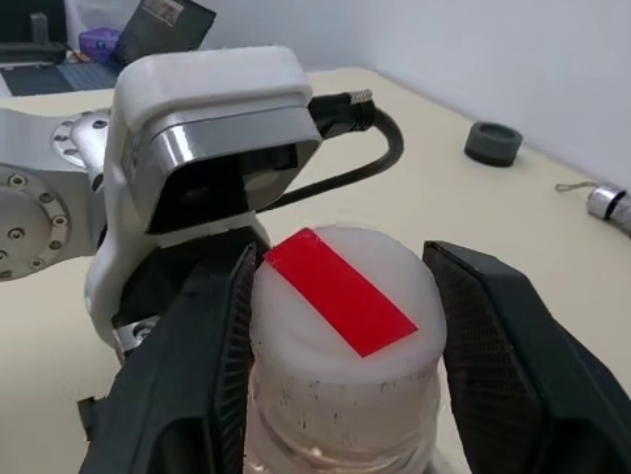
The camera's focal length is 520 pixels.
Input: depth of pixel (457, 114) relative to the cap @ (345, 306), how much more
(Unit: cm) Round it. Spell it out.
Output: Seventy-one centimetres
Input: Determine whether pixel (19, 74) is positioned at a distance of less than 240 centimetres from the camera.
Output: Yes
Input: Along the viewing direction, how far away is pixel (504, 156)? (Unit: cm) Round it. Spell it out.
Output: Sixty-six centimetres
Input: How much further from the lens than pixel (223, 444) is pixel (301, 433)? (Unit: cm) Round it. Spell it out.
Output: Three centimetres
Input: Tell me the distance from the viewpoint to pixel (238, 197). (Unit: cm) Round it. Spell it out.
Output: Fifteen centimetres
